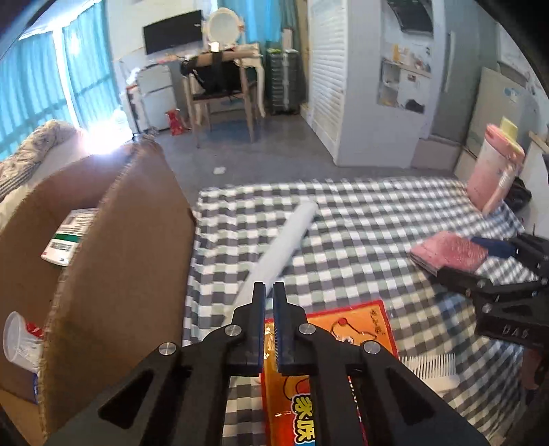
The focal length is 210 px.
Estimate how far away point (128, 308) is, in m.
0.087
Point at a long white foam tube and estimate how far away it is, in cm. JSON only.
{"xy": [271, 263], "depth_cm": 17.1}
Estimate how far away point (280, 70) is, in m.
1.581
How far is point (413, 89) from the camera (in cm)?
78.7
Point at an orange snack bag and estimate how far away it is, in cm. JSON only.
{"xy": [287, 395], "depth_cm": 10.7}
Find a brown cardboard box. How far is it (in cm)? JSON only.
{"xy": [103, 312], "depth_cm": 6.9}
